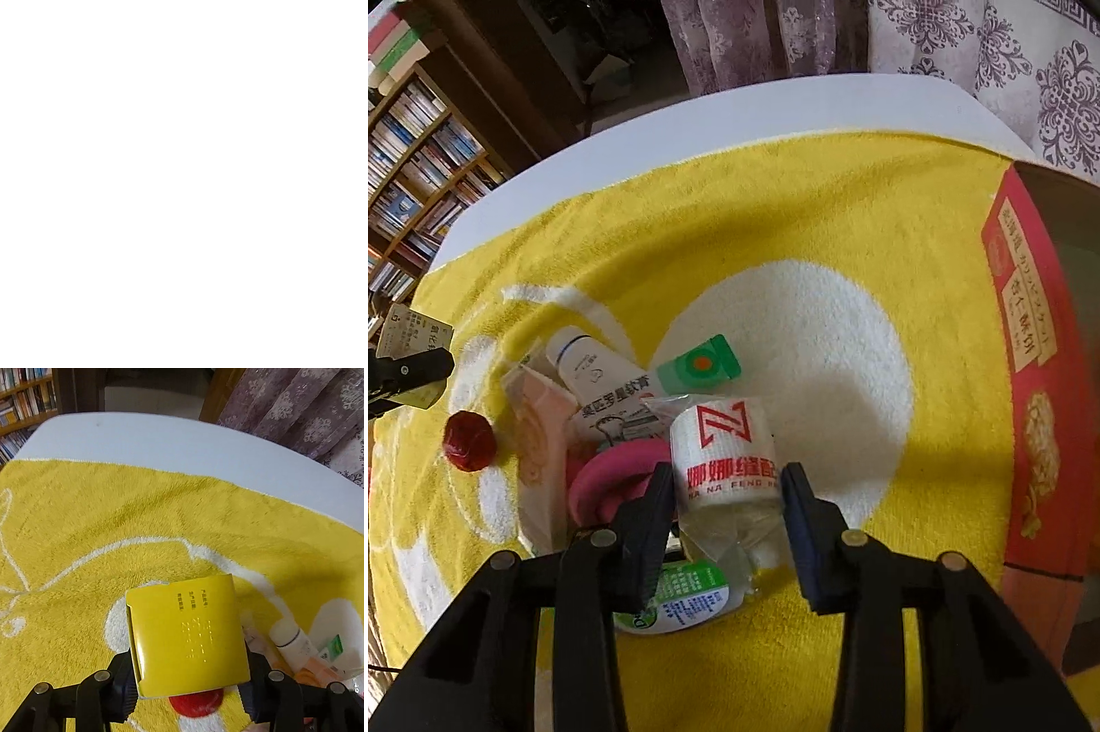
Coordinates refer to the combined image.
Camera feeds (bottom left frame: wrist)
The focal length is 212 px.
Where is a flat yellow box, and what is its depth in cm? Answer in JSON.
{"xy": [188, 634], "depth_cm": 7.9}
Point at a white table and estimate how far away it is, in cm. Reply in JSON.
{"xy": [186, 448], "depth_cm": 26.1}
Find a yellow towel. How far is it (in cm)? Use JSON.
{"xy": [83, 552], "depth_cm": 17.8}
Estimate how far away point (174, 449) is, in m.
0.256
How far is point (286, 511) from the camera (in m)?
0.256
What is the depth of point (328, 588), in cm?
23.1
